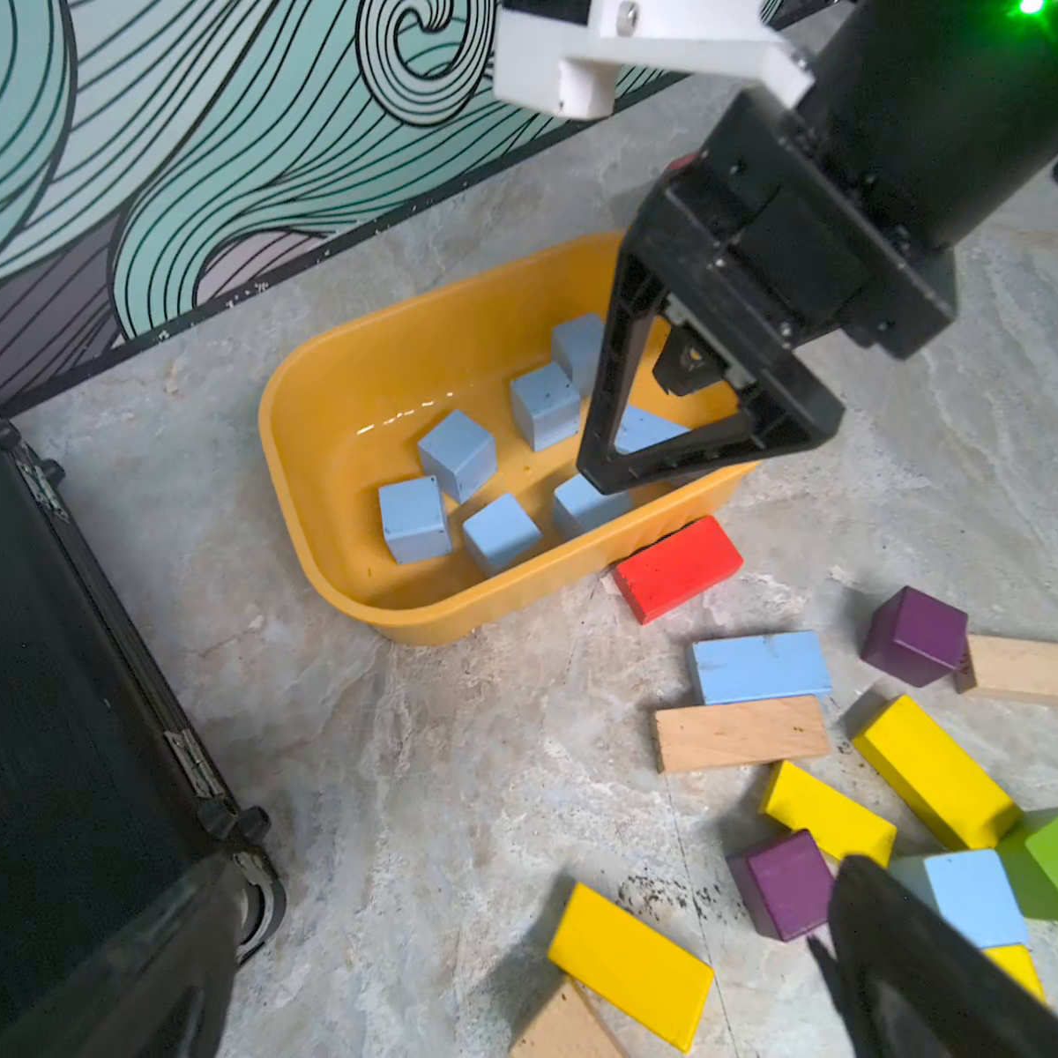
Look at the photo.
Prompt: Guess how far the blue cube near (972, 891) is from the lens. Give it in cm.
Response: 22.6

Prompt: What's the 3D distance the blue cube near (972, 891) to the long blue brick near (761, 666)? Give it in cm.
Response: 10.7

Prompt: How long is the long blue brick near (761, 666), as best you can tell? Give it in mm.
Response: 64

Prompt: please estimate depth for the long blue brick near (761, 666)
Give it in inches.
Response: 11.1

